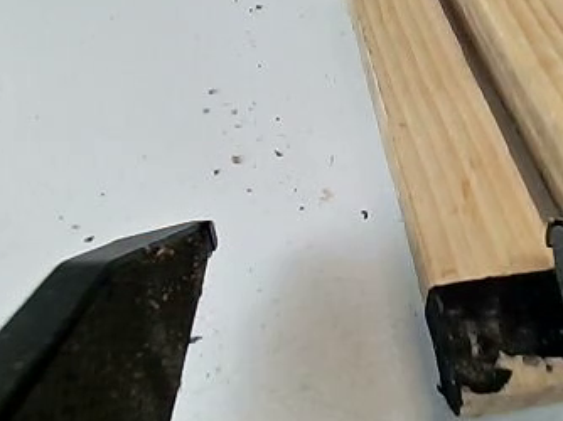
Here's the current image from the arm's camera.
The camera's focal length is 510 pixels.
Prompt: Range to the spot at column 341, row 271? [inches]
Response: 4.0 in.

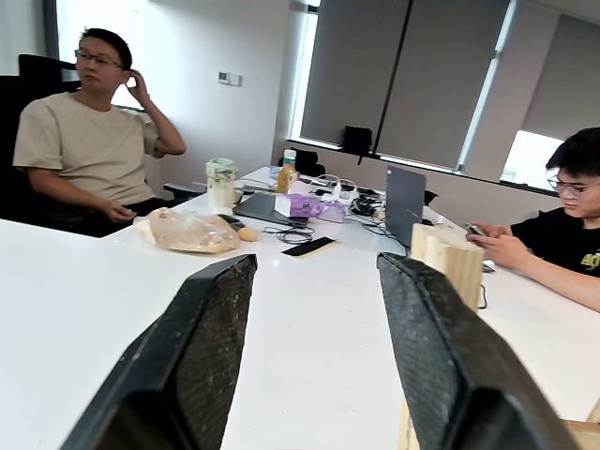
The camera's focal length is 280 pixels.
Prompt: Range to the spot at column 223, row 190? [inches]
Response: 32.5 in.

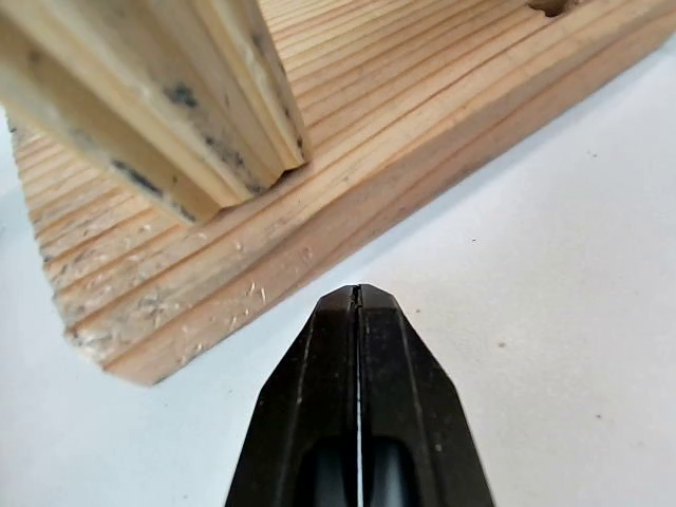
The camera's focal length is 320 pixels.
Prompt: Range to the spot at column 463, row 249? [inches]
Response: 4.7 in.

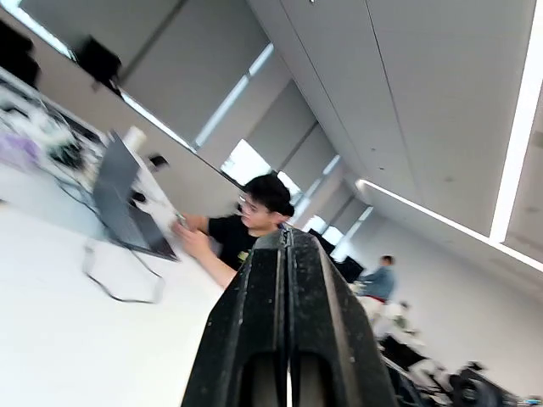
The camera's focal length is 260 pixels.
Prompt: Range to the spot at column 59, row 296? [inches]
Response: 18.6 in.

